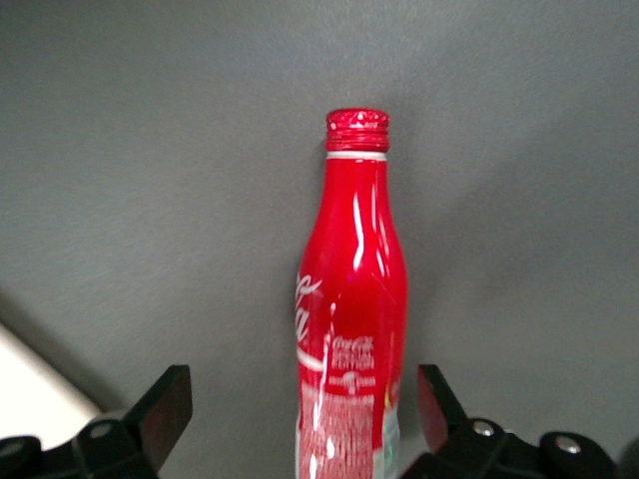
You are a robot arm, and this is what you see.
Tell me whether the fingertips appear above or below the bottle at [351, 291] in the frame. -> below
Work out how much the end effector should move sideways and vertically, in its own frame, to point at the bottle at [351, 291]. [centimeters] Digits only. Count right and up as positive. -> 2.1, 3.1
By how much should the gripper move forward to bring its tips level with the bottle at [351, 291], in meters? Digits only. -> 0.009
